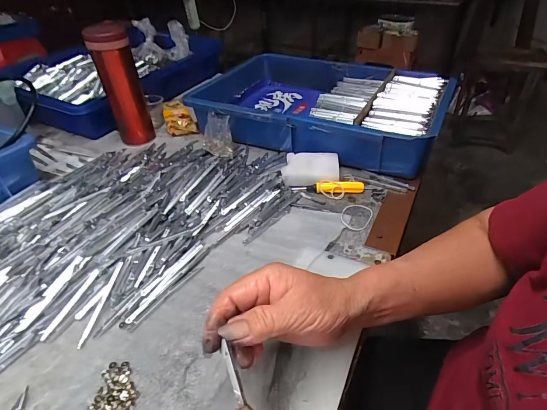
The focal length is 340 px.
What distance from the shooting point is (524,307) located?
236 mm

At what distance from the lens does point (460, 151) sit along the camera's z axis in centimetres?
147.3

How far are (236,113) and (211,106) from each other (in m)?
0.045

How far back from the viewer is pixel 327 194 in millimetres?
490

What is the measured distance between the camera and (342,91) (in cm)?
64.0

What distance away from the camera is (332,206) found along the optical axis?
47.1 centimetres

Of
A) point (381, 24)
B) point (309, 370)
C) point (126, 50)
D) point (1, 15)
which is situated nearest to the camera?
point (309, 370)

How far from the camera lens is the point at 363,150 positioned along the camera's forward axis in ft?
1.644

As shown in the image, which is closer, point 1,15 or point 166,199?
point 166,199

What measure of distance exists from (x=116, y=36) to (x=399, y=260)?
49.5 centimetres

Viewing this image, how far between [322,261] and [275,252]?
0.058 metres

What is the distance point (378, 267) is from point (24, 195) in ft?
1.552

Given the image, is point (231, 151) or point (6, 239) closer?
point (6, 239)

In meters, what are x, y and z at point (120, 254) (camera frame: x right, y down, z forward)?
(-0.167, 0.055, 0.398)

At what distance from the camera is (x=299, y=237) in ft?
1.386

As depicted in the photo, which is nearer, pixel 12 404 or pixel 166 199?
pixel 12 404

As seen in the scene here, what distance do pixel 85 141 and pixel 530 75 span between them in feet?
5.637

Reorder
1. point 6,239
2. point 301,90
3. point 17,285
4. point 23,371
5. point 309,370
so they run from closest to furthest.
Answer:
1. point 309,370
2. point 23,371
3. point 17,285
4. point 6,239
5. point 301,90

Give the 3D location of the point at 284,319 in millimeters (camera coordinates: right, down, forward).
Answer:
(8, 78, 234)

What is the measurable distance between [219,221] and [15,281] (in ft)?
0.689

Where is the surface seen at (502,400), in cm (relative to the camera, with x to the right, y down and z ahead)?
(15.1, 12.9, 21.3)

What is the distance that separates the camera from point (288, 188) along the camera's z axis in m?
0.492

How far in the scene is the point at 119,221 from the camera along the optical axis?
0.418 m
